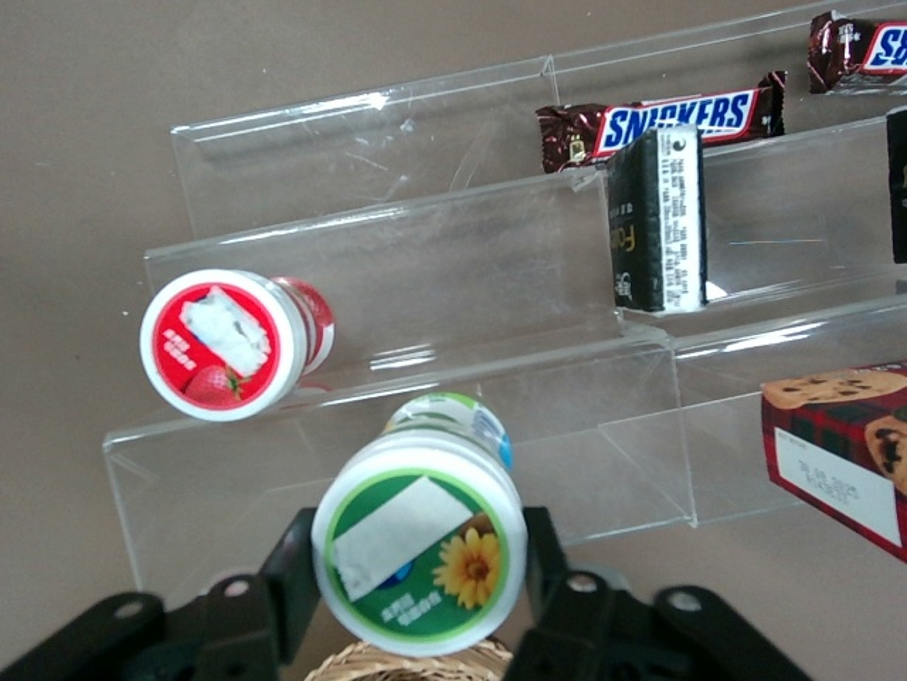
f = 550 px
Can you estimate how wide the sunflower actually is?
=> 0.6 inches.
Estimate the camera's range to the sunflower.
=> 5.2 inches.
